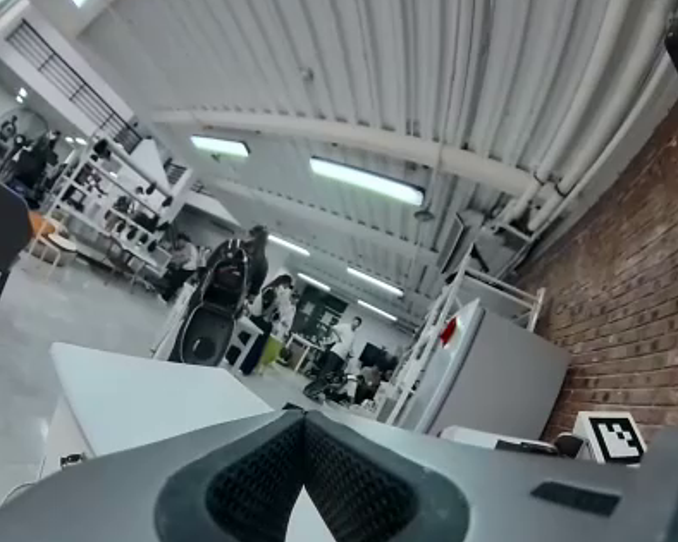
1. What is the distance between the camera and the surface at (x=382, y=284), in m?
4.885 metres.
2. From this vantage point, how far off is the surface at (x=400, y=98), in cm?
199.0 centimetres from the camera.
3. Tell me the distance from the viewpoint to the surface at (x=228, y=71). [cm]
About 240.4 centimetres.
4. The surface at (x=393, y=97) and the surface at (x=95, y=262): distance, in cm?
They're about 488.9 centimetres apart.
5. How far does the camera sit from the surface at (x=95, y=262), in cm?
327.2 centimetres from the camera.
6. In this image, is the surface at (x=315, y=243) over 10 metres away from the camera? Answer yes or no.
no
